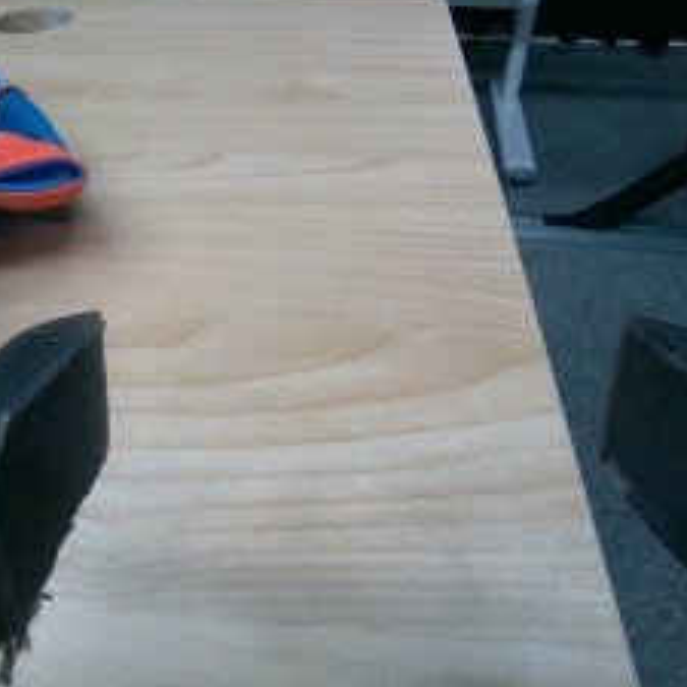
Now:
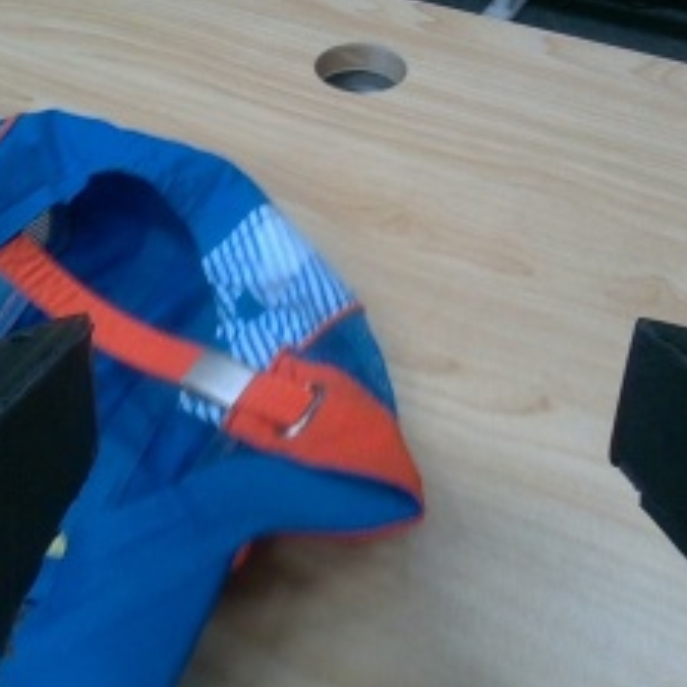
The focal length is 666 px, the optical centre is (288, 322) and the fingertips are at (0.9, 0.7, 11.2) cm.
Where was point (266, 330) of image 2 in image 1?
out of view
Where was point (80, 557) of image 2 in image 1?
out of view
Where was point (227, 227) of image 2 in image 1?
out of view
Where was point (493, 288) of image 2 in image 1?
[162, 109]
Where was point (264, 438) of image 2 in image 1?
out of view
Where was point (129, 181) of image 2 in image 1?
out of view
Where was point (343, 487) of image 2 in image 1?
[12, 181]
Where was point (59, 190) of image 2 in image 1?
out of view
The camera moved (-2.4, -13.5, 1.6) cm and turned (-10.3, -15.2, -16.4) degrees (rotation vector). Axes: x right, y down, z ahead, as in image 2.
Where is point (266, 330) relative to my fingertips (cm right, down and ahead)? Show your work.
Match in image 1: out of view, so can't triangulate
Depth by eye ≈ 21.6 cm
Right of the camera = (x − centre x) × depth / focal length = (266 − 288) × 21.6 / 666 = -0.7 cm
Down from the camera = (y − centre y) × depth / focal length = (330 − 322) × 21.6 / 666 = 0.3 cm
Offset = (right, down, depth) − fingertips = (-0.7, 0.3, 21.6) − (0.9, 0.7, 11.2) = (-1.6, -0.4, 10.4) cm
Would the fingertips close on that exact spot? no
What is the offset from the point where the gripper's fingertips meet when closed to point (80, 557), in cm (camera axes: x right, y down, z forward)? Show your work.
Match in image 1: out of view, so can't triangulate
Depth by eye ≈ 18.7 cm
Right of the camera = (x − centre x) × depth / focal length = (80 − 288) × 18.7 / 666 = -5.8 cm
Down from the camera = (y − centre y) × depth / focal length = (557 − 322) × 18.7 / 666 = 6.6 cm
Offset = (right, down, depth) − fingertips = (-5.8, 6.6, 18.7) − (0.9, 0.7, 11.2) = (-6.7, 5.9, 7.5) cm
Would the fingertips close on that exact spot? no
